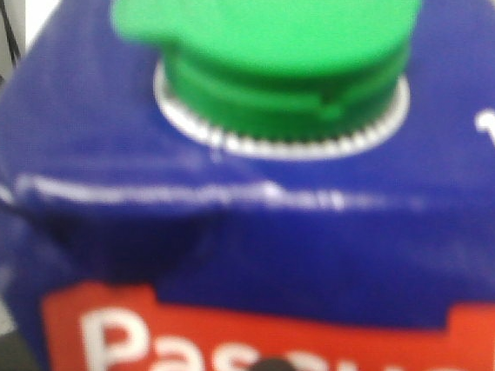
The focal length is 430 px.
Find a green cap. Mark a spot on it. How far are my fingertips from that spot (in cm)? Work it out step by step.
Where the fingertips would meet: at (267, 276), depth ~ 11.6 cm
Green cap: at (279, 50), depth ~ 5.4 cm
Ahead = object depth - fingertip depth = 5.4 - 11.6 = -6.2 cm
Right of the fingertips ~ 0.2 cm
Down from the fingertips ~ -4.6 cm
Straight-line distance = sqrt(ahead**2 + right**2 + down**2) = sqrt((-6.2)**2 + 0.2**2 + (-4.6)**2) = 7.7 cm
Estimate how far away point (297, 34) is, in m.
0.06
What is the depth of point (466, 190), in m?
0.05
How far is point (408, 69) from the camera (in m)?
0.06
